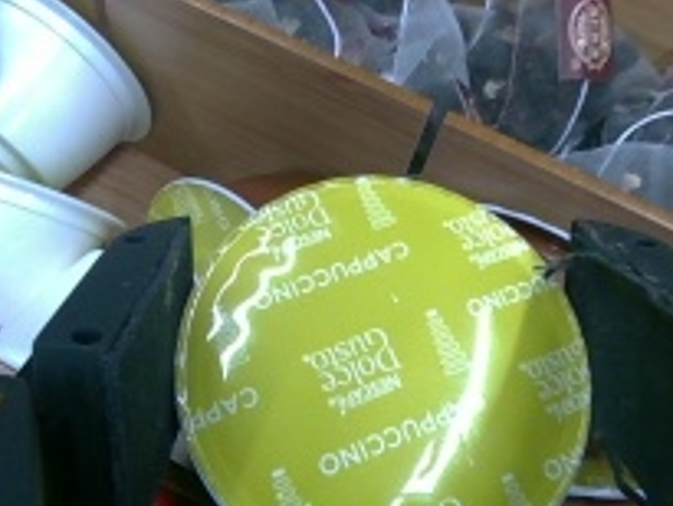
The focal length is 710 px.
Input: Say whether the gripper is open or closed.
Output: Open, with its fingers apart around an object.
Input: Find the distance between the green-lidded cappuccino capsule near (379, 376) and the spot at pixel (93, 310).
Output: Just about 3.1 cm.
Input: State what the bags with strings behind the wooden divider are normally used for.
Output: They are normally steeped in hot water to make tea.
Input: Find the difference in distance from the camera, the spot at pixel (96, 192) versus the green-lidded cappuccino capsule near (379, 376).
Output: That's about 9.8 cm.
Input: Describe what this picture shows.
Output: Two black gripper fingers are on either side of a green-lidded Nescafé Dolce Gusto cappuccino capsule, with white containers to the left and tea bags behind a wooden divider.
